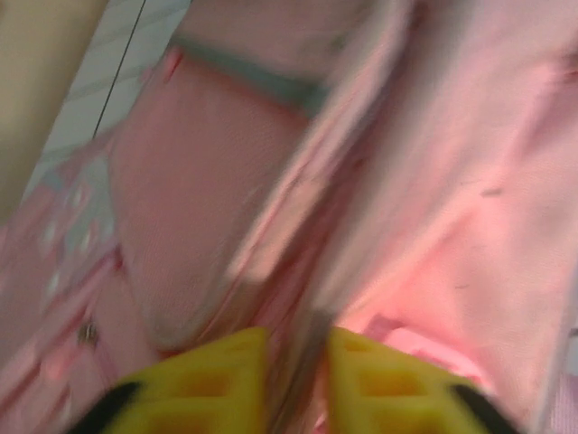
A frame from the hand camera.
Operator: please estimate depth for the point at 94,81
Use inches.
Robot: 19in
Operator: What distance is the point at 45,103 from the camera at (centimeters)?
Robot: 49cm
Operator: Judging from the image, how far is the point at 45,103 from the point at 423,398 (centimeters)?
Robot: 59cm
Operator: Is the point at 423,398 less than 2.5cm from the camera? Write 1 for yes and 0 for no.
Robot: 0
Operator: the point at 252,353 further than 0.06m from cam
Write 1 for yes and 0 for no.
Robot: 1
